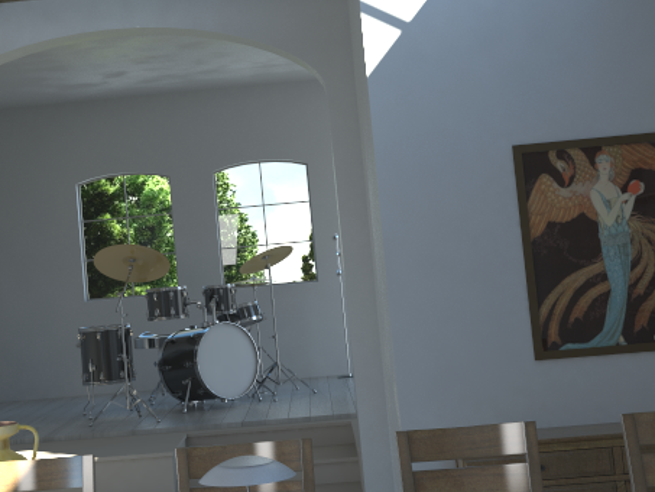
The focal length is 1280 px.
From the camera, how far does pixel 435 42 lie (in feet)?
20.9

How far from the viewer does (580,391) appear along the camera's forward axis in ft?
20.9

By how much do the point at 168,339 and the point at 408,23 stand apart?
16.6 ft

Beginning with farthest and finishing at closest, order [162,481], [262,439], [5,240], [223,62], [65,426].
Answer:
[5,240], [223,62], [65,426], [262,439], [162,481]

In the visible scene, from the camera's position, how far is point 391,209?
20.9ft

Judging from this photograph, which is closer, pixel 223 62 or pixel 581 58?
pixel 581 58

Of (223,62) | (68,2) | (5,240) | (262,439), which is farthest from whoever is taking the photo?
(5,240)

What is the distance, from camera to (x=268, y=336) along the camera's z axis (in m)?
12.8

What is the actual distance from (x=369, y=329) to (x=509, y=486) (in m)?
3.29

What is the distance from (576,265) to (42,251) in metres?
7.56

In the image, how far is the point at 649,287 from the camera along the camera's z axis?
637cm

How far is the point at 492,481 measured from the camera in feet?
14.4

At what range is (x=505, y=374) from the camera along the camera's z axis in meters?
6.35

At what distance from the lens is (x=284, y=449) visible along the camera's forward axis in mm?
4389

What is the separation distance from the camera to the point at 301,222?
12.9 m

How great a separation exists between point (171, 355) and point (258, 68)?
9.46ft

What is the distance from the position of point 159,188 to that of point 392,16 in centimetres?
683

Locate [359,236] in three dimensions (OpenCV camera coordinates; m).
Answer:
(0.18, -0.06, 7.63)

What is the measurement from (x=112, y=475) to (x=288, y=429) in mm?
1457

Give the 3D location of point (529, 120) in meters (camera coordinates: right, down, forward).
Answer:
(0.99, -0.62, 6.38)

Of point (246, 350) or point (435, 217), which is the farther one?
point (246, 350)

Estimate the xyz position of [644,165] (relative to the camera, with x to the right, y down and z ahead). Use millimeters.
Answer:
(1528, -394, 6378)

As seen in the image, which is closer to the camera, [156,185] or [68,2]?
[68,2]
